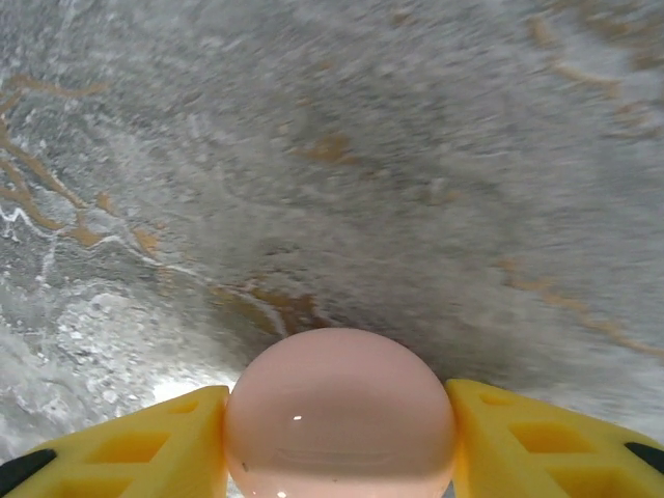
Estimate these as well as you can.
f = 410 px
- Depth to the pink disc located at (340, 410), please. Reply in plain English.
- It's roughly 7.7cm from the lens.
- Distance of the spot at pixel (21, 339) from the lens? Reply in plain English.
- Roughly 10.6cm.
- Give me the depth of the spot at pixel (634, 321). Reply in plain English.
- 9.1cm.
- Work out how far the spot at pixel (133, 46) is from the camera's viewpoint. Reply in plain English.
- Around 8.4cm.
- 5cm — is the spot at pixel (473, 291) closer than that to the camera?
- no
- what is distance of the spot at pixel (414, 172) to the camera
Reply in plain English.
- 8.6cm, roughly.
